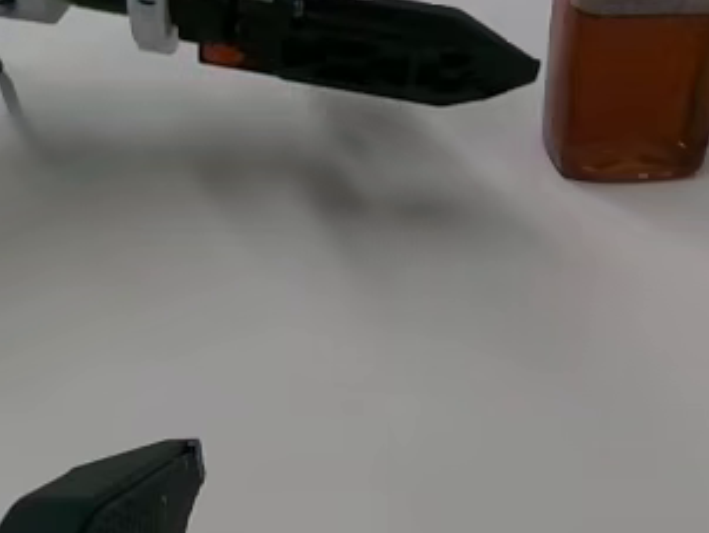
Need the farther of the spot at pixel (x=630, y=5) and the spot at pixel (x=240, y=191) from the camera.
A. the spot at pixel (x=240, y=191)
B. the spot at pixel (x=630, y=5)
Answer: A
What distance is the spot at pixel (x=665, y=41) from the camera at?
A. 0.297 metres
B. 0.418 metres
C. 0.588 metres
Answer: A
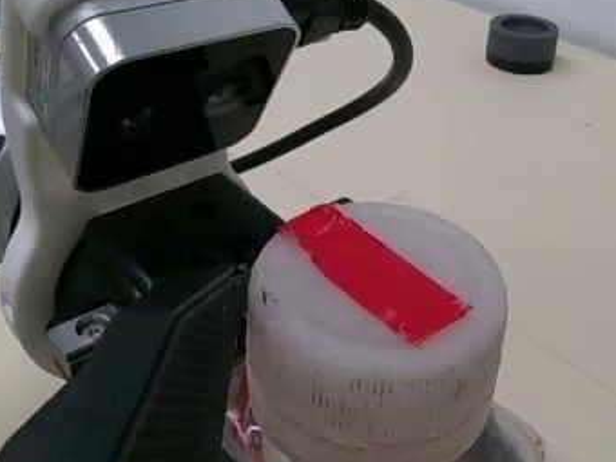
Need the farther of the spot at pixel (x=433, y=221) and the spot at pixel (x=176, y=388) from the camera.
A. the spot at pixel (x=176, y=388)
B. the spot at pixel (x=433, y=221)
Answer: B
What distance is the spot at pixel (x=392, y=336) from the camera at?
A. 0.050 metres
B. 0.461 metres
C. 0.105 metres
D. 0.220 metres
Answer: C
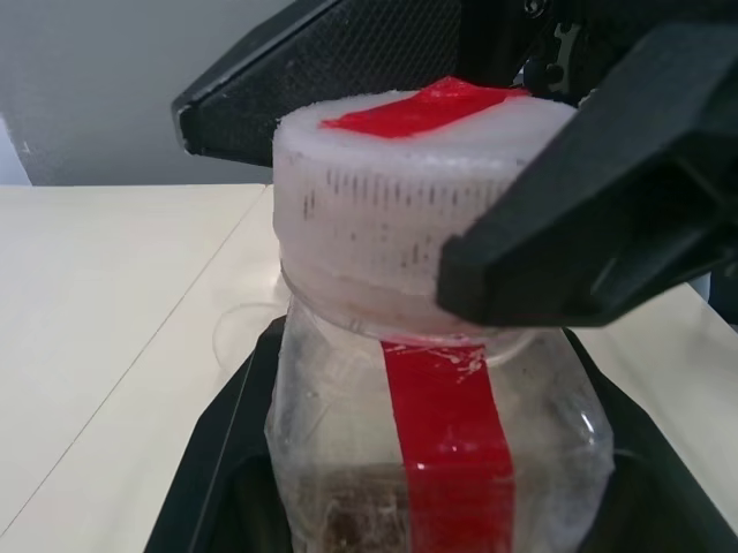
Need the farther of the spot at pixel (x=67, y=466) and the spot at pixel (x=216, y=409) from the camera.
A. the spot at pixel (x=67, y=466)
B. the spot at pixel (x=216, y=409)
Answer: A
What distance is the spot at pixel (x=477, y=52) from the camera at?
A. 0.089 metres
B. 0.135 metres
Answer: A
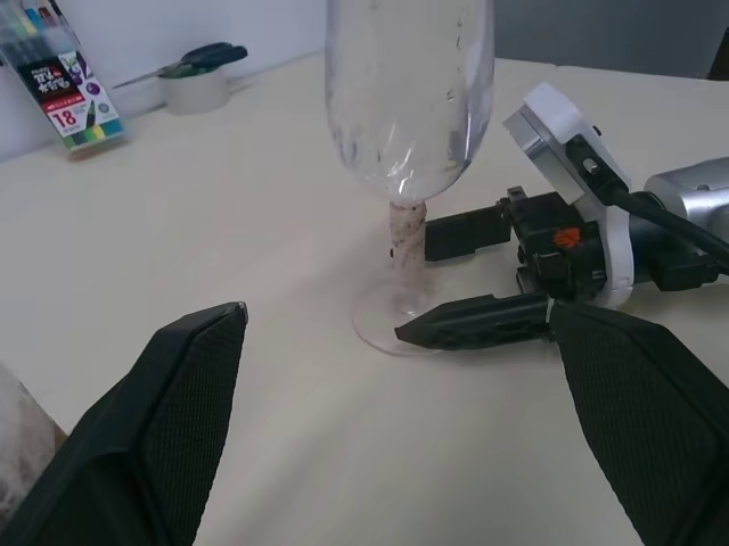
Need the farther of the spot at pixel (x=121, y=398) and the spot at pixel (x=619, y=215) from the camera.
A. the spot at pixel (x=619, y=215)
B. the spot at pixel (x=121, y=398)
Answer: A
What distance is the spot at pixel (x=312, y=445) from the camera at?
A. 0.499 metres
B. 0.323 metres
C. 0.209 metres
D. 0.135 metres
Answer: C
